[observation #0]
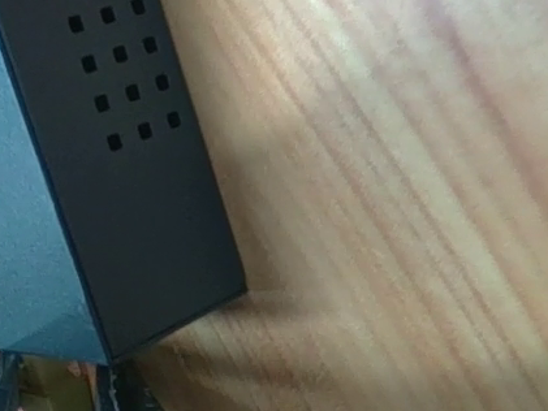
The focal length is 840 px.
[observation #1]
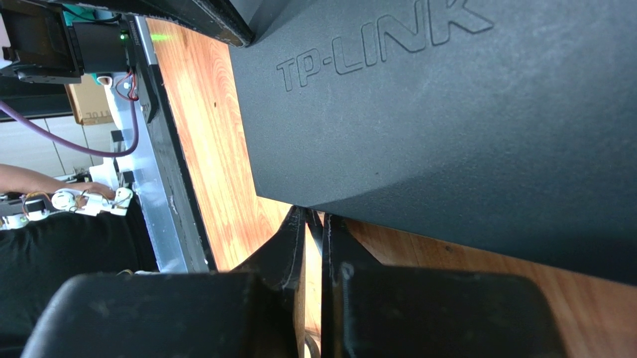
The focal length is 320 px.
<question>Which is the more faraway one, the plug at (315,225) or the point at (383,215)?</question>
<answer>the plug at (315,225)</answer>
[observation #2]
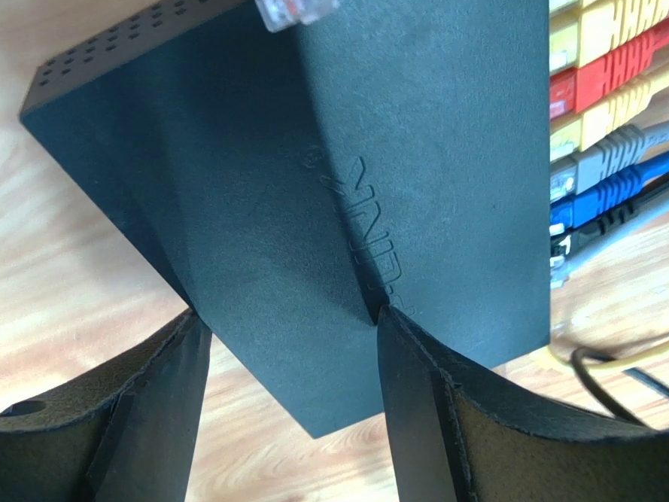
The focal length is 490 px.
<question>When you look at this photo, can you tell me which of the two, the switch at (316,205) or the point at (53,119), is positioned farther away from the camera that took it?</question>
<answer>the switch at (316,205)</answer>
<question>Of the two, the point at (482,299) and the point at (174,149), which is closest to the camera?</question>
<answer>the point at (174,149)</answer>
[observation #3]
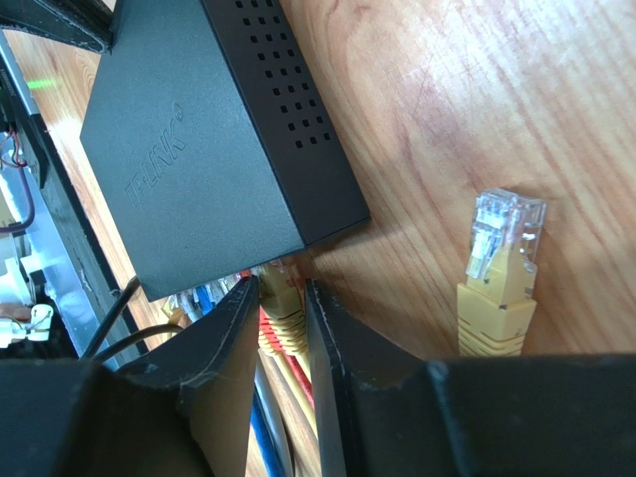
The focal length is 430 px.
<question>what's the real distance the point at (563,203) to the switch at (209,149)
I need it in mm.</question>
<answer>approx. 91 millimeters</answer>
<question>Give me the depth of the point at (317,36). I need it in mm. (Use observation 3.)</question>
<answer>approx. 113 millimeters</answer>
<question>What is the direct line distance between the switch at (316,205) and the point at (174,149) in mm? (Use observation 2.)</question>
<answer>approx. 34 millimeters</answer>
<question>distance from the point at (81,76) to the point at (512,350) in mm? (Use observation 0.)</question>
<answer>approx. 57 millimeters</answer>
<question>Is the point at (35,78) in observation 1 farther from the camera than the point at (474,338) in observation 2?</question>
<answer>yep</answer>
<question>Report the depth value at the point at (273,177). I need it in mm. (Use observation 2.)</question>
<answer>approx. 104 millimeters</answer>
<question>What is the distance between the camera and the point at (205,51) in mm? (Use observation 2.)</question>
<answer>approx. 82 millimeters</answer>
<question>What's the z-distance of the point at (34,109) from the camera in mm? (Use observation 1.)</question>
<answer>approx. 3610 millimeters</answer>
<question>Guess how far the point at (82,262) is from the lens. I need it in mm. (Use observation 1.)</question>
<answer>approx. 789 millimeters</answer>
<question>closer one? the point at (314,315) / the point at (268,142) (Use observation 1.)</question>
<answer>the point at (268,142)</answer>
